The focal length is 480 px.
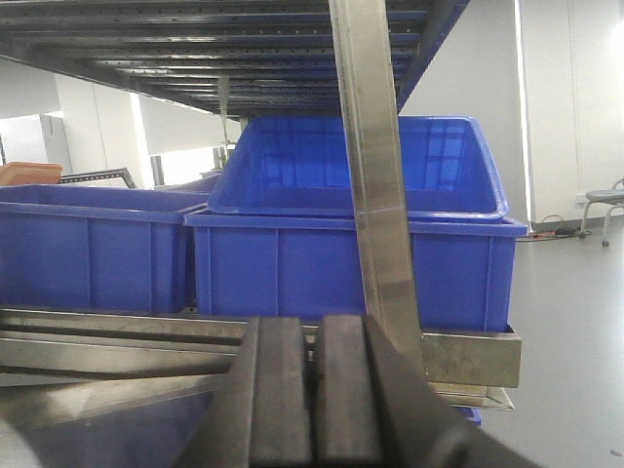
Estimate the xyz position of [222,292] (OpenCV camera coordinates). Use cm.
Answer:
(-12.6, 11.1, 69.9)

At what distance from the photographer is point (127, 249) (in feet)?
2.40

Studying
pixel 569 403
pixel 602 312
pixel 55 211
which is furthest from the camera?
pixel 602 312

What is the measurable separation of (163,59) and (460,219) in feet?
2.90

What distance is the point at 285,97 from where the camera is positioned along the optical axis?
1878 mm

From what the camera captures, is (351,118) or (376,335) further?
(351,118)

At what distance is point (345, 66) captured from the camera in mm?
556

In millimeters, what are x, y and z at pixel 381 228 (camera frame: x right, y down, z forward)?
(89, 15, 591)

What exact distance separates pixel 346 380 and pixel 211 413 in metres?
0.03

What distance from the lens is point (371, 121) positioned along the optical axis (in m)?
0.56

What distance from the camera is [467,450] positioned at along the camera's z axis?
0.07 meters

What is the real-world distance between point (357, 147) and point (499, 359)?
31.7 centimetres

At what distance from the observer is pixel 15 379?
2.230 ft

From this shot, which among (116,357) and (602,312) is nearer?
(116,357)

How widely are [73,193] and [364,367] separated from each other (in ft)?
3.25

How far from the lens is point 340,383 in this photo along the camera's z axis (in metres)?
0.09

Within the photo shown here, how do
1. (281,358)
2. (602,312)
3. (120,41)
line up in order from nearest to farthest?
1. (281,358)
2. (120,41)
3. (602,312)

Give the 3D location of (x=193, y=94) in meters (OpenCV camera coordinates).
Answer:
(-0.431, -0.457, 1.793)

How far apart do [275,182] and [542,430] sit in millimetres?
1275

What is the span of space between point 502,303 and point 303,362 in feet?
1.96

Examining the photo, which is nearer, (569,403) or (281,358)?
(281,358)

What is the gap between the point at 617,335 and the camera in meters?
2.11

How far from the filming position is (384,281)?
599 millimetres
